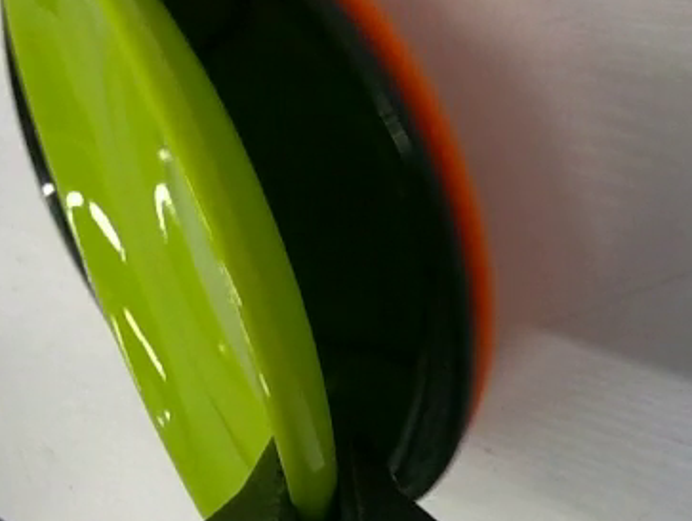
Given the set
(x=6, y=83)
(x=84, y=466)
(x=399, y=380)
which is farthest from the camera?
(x=84, y=466)

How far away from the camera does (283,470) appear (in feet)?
0.380

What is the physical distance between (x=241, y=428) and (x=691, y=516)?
0.106 metres

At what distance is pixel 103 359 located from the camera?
0.282 metres

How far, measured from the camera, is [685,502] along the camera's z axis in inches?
6.29

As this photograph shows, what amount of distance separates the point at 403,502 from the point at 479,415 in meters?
0.086

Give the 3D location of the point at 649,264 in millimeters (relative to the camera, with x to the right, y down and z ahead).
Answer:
(56, 1, 142)

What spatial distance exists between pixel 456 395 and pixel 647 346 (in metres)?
0.039

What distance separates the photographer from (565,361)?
0.530 feet

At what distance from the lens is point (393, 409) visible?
0.164m

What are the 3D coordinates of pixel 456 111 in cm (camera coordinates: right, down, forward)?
(2.2, -2.9, 15.1)

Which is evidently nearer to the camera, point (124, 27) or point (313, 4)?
point (124, 27)

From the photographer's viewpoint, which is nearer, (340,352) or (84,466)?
(340,352)

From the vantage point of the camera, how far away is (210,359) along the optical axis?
0.612 feet

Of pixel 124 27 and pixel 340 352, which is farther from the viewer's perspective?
pixel 340 352

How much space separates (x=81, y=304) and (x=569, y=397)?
0.182 m

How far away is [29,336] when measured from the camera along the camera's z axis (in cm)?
31.2

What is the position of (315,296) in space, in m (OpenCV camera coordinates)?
(-0.007, 0.009, 0.172)

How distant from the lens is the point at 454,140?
15.3 cm

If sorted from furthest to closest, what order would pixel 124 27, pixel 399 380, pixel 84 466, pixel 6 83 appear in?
pixel 84 466
pixel 6 83
pixel 399 380
pixel 124 27

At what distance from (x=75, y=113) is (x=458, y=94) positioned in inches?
3.65

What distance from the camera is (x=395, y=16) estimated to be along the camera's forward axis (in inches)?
5.87

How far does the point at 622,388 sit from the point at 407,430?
46 millimetres
